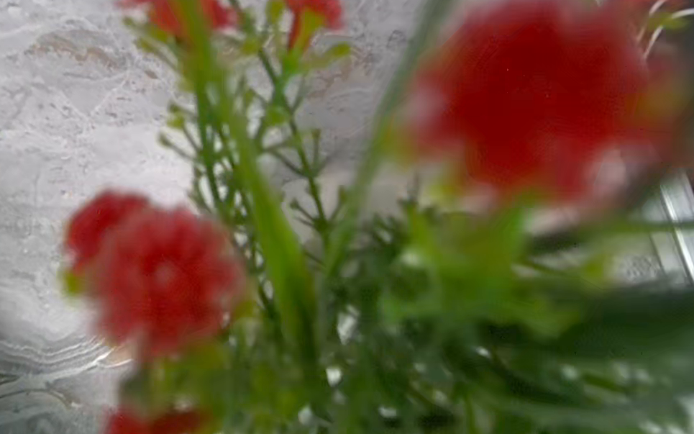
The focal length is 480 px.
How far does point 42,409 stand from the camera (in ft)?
0.527

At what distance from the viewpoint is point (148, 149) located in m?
0.162

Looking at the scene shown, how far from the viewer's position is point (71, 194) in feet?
0.514

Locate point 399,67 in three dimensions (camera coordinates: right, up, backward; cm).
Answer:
(1.8, 5.1, -18.1)

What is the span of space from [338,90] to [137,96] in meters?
0.072

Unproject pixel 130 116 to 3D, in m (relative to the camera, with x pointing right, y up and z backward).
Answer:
(-0.077, 0.033, -0.160)

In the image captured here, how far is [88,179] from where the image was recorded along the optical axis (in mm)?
158

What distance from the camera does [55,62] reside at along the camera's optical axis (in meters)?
0.152

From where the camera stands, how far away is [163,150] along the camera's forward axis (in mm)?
163

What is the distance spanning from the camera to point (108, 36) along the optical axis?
6.13 inches

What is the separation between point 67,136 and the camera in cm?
15.5

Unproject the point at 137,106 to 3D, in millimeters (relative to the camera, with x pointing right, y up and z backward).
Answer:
(-75, 36, -160)

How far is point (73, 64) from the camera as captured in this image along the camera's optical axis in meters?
0.154
